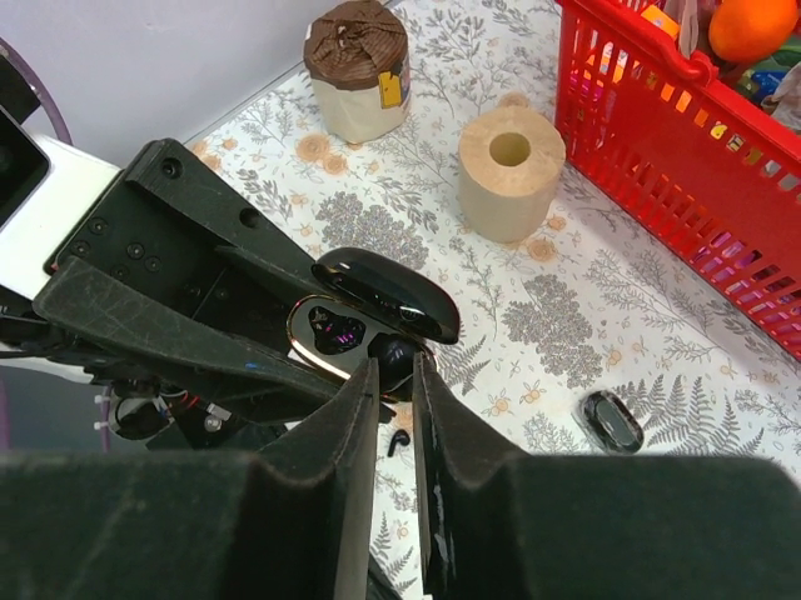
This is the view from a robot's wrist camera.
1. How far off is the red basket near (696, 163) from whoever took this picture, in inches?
16.2 inches.
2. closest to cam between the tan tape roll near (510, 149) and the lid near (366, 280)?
The lid.
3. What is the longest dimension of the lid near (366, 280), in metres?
0.050 metres.
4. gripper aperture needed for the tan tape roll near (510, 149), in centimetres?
9.7 centimetres.
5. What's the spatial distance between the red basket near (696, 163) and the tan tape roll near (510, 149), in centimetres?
17.0 centimetres.
